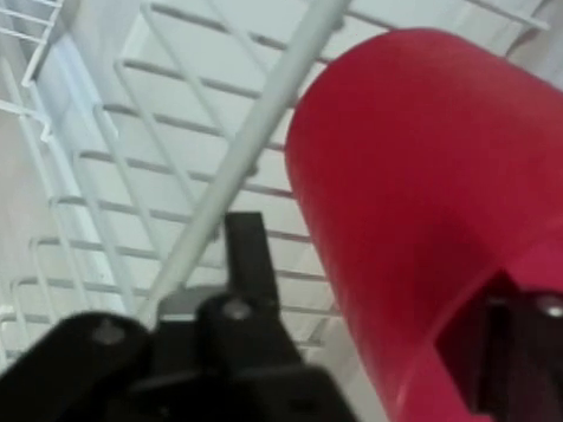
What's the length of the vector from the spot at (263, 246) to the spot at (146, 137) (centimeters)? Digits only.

28.6

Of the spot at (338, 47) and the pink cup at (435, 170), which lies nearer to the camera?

pink cup at (435, 170)

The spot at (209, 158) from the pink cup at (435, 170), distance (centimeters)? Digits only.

22.4

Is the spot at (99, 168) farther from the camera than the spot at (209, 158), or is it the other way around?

spot at (99, 168)

